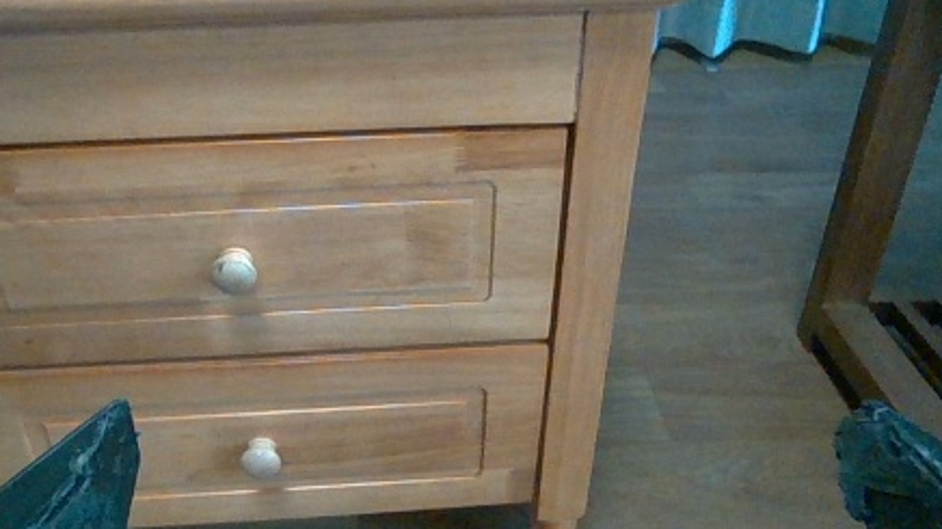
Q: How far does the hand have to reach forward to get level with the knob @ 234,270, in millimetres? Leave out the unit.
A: 320
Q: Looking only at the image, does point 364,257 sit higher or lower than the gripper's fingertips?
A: higher
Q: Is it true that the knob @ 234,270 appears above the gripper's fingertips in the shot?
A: yes
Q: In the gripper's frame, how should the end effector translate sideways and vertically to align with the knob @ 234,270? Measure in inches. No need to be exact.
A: left by 4, down by 7
